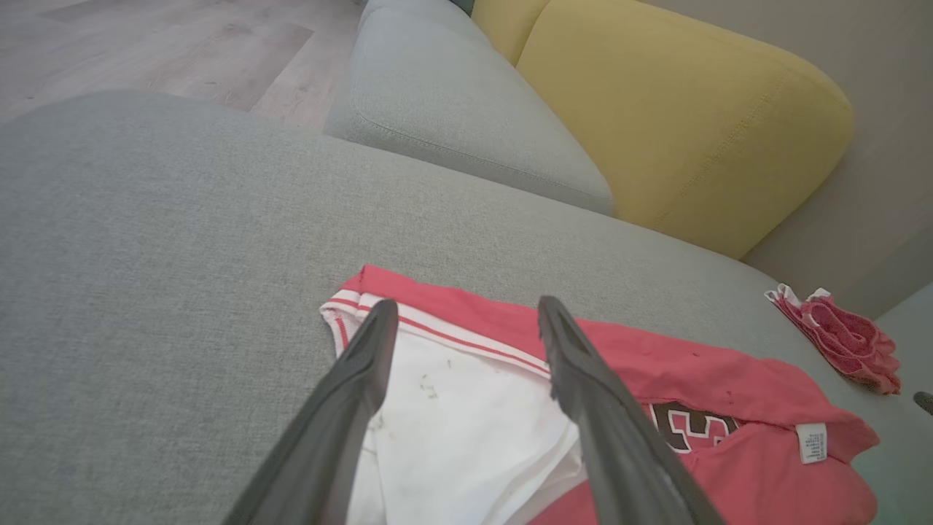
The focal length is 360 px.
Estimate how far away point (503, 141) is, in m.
0.634
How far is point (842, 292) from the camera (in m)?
0.627
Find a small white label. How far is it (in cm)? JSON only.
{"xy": [811, 432], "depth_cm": 27.3}
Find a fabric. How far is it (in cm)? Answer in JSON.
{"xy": [853, 343], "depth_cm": 43.6}
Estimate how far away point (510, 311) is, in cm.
24.8
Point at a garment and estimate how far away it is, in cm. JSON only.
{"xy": [727, 402], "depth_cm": 26.2}
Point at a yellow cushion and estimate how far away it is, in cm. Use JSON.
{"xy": [708, 121], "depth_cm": 61.9}
